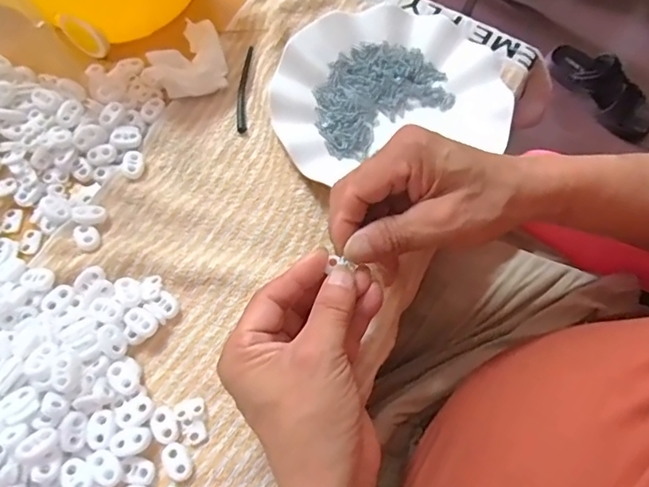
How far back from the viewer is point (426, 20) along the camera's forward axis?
0.437 metres

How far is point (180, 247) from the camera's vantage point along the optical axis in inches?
14.73

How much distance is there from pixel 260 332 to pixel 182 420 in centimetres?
9.0

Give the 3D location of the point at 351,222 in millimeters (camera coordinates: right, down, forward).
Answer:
(16, -12, 305)

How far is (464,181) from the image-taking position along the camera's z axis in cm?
28.4

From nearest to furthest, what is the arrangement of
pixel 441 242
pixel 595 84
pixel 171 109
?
pixel 441 242 → pixel 171 109 → pixel 595 84

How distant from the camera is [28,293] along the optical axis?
0.351m

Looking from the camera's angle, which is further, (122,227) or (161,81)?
(161,81)

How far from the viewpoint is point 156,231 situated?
0.380 meters

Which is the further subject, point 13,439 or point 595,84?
point 595,84

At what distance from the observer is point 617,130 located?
1.044 m

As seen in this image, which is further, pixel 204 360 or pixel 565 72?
pixel 565 72

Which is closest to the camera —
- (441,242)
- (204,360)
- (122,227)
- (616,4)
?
(441,242)

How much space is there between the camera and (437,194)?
11.43 inches

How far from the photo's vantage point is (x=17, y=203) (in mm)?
383

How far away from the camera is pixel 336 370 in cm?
25.6

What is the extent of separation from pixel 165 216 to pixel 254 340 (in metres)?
0.146

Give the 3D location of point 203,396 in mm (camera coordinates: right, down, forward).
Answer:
(-77, 98, 333)

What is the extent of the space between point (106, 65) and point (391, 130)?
0.244 m

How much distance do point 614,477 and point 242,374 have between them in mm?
182

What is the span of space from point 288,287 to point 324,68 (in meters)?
0.218

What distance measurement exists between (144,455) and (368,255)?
0.180 meters

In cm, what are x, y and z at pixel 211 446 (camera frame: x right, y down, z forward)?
(-6.9, 12.5, 32.1)
